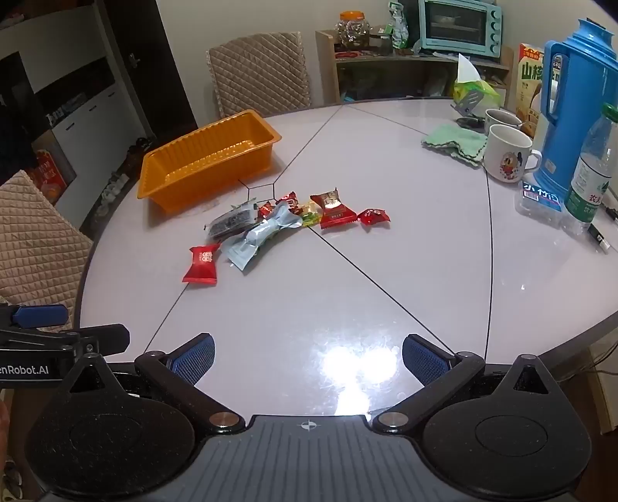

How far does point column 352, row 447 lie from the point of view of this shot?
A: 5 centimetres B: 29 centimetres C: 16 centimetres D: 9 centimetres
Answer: A
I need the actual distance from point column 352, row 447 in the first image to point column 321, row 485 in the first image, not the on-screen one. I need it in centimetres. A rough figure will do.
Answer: 1 centimetre
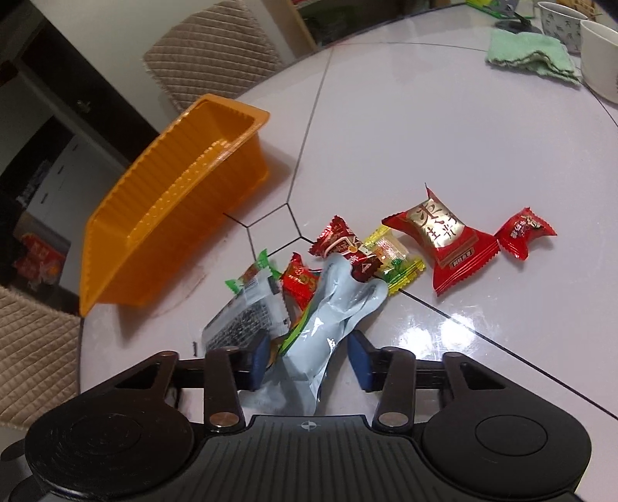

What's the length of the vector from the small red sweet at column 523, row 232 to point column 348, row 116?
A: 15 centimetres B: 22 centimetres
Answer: B
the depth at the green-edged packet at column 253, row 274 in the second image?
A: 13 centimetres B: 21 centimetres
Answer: B
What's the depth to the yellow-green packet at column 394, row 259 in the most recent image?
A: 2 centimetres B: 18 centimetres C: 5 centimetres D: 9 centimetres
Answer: B
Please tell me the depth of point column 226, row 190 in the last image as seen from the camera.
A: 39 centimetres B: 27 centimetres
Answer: B
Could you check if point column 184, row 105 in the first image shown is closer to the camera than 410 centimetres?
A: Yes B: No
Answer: A
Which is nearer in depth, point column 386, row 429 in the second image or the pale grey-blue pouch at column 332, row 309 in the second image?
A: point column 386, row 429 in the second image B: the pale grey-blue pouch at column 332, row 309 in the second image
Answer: A
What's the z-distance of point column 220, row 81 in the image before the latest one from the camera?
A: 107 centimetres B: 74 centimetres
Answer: A
